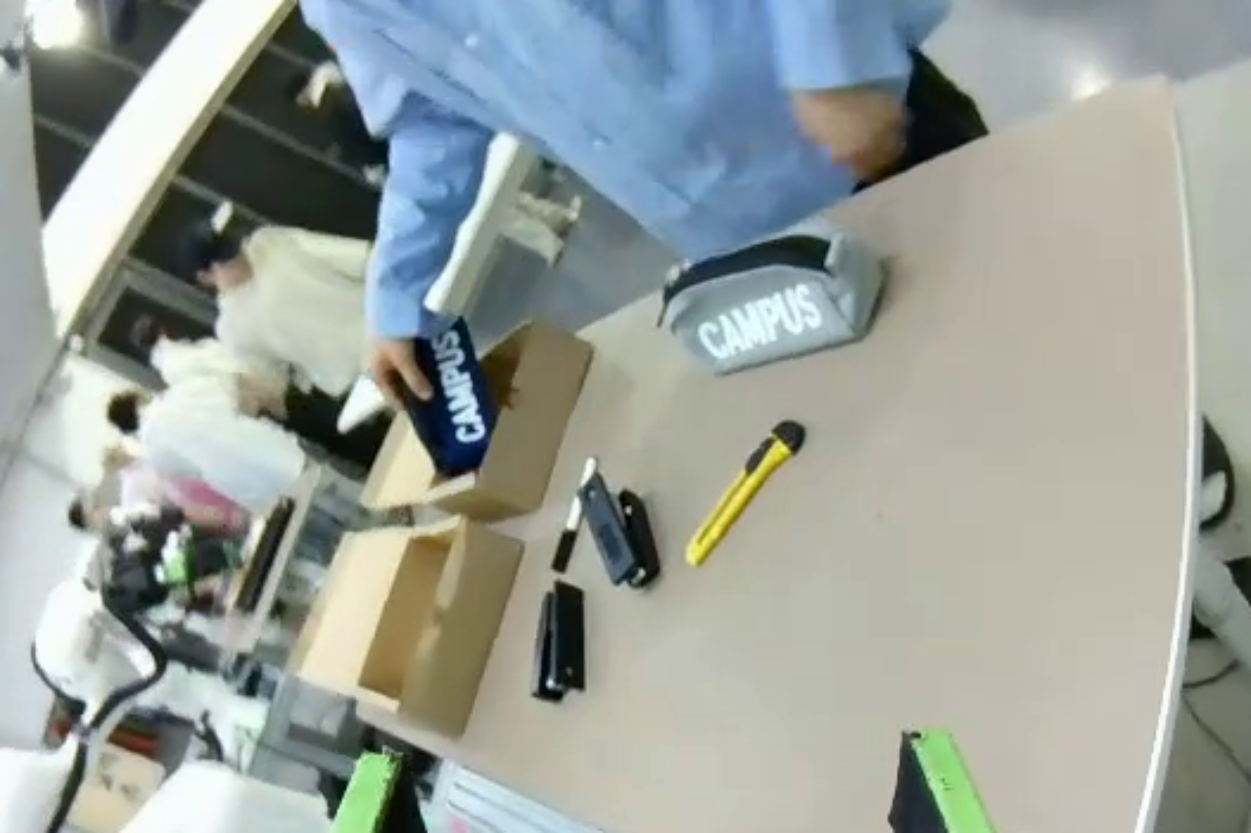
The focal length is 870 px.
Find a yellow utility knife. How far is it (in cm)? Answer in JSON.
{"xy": [784, 440], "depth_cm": 67.4}
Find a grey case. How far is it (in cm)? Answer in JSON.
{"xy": [784, 297], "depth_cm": 67.6}
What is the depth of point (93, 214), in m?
5.039
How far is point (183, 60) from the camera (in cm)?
521.9
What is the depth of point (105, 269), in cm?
517.8
